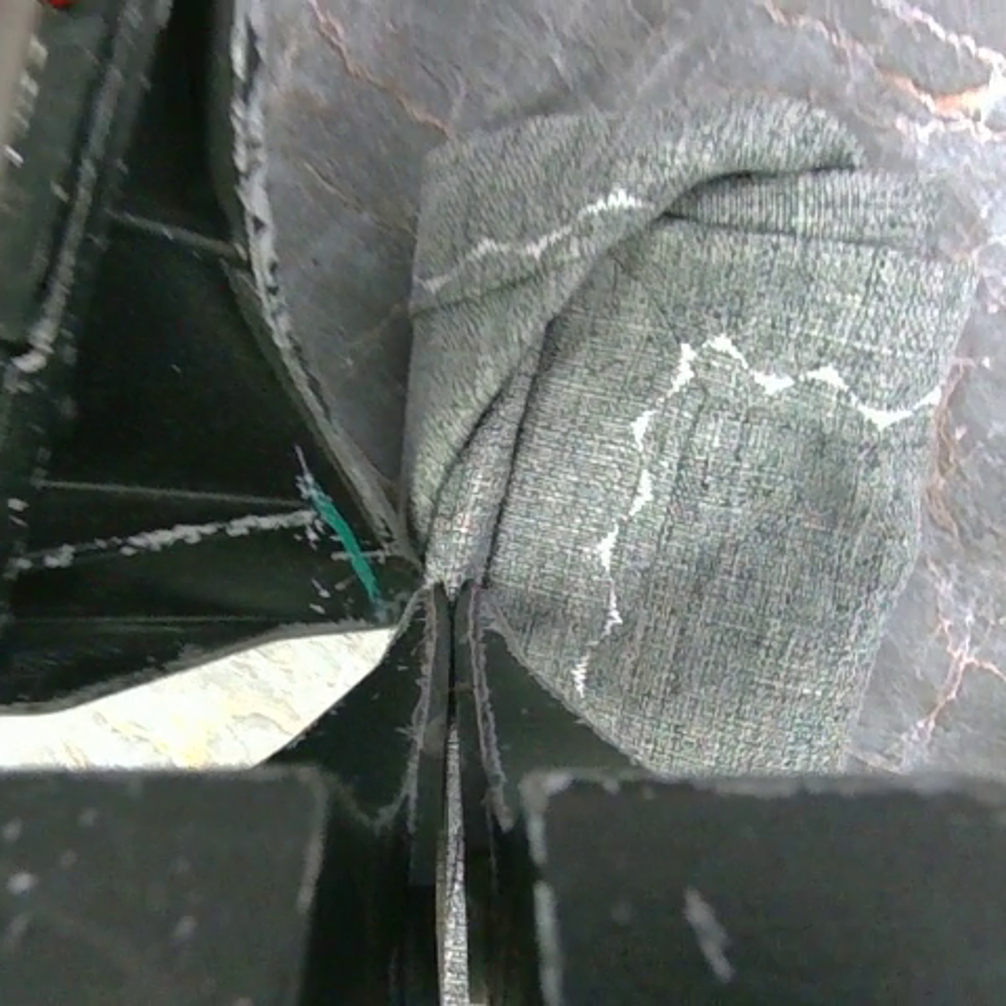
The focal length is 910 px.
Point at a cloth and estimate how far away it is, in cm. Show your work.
Location: (694, 304)
Endpoints: (407, 418), (930, 446)
Span in pixels = sqrt((930 - 407)^2 + (446 - 418)^2) = 524 px
Physical span: about 8.2 cm
Depth = focal length * physical span / span in pixels = 910 * 8.2 / 524 = 14.2 cm
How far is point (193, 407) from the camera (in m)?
0.113
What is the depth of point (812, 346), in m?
0.139
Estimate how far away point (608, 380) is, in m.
0.148
